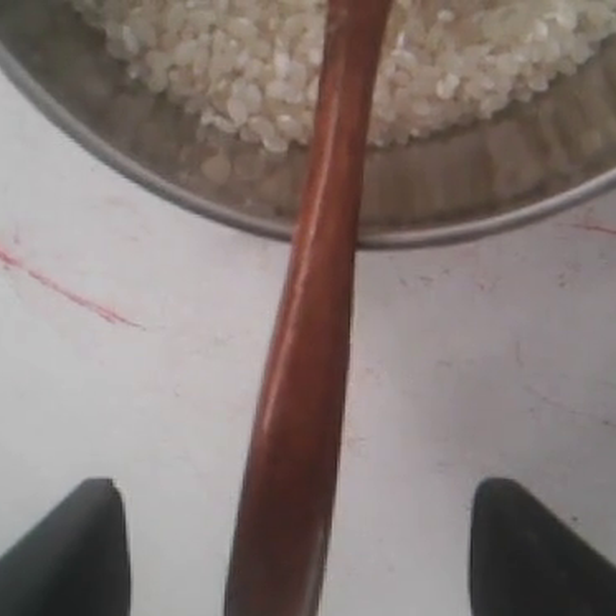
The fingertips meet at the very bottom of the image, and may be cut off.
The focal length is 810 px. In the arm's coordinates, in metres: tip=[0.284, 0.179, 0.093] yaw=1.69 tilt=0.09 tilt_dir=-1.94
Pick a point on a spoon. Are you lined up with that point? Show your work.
Spoon: pixel (296, 413)
Where the gripper would land: (303, 555)
Gap right in the image ≈ -0.002 m
Gap up in the image ≈ 0.022 m
Image right, in the arm's axes = (cos(yaw), sin(yaw)) = (cos(1.69), sin(1.69)) = (-0.119, 0.993)
Image up, in the arm's axes = (-sin(yaw), cos(yaw)) = (-0.993, -0.119)
Move = gap right × image right + gap up × image up = -0.002 × (-0.119, 0.993) + 0.022 × (-0.993, -0.119) = (-0.022, -0.005) m
Target = tip + move = (0.284, 0.179) + (-0.022, -0.005) = (0.262, 0.174) m
Distance to move = √((-0.022)² + (-0.005)²) = 0.023 m
Lined up (within 0.02 m)? 0.023 ≥ 0.02, so no
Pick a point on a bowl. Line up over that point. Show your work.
Bowl: pixel (425, 215)
Where the gripper would land: (303, 555)
Gap right in the image ≈ 0.017 m
Gap up in the image ≈ 0.050 m
Image right, in the arm's axes = (cos(yaw), sin(yaw)) = (cos(1.69), sin(1.69)) = (-0.119, 0.993)
Image up, in the arm's axes = (-sin(yaw), cos(yaw)) = (-0.993, -0.119)
Move = gap right × image right + gap up × image up = 0.017 × (-0.119, 0.993) + 0.050 × (-0.993, -0.119) = (-0.052, 0.011) m
Target = tip + move = (0.284, 0.179) + (-0.052, 0.011) = (0.232, 0.190) m
Distance to move = √((-0.052)² + 0.011²) = 0.053 m
Lined up already (within 0.02 m)? 0.053 ≥ 0.02, so no
